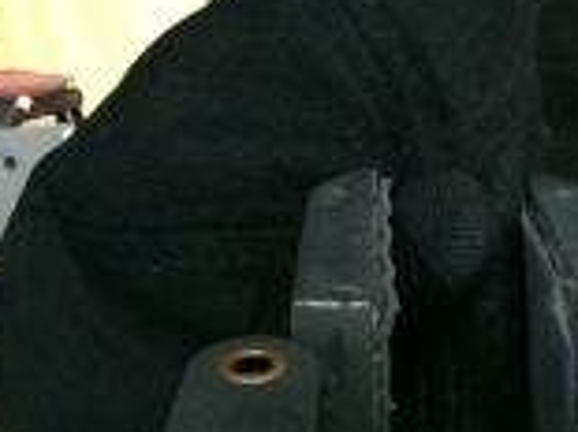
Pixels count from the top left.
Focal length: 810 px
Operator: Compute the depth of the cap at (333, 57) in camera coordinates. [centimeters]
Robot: 11.3cm.
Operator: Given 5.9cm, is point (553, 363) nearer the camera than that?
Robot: No.
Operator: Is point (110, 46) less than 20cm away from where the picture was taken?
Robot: No.
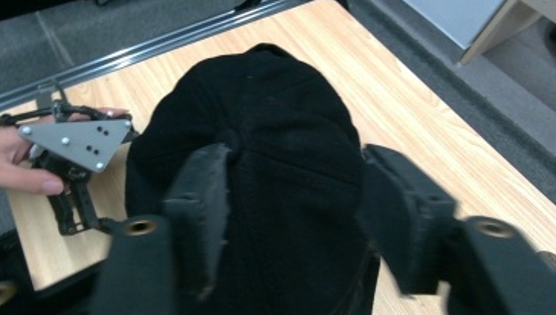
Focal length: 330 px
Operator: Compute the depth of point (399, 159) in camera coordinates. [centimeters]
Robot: 9.5cm.
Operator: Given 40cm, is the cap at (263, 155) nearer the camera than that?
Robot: Yes.
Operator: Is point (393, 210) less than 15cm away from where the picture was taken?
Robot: Yes.
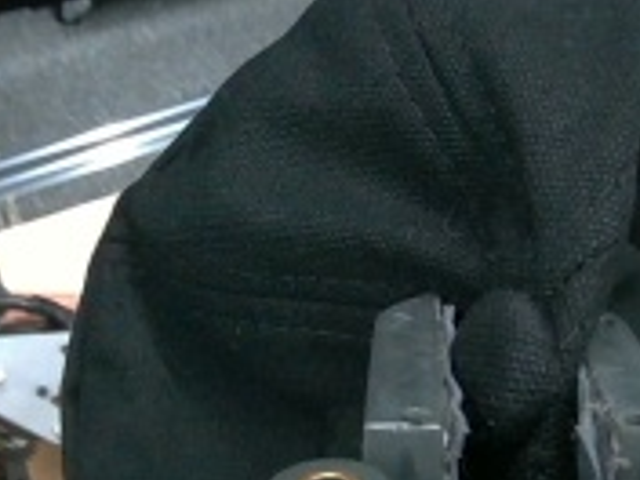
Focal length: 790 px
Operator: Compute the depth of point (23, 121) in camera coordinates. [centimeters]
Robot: 148.8cm.
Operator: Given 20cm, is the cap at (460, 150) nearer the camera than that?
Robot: Yes.
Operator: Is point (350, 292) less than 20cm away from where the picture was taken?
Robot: Yes.
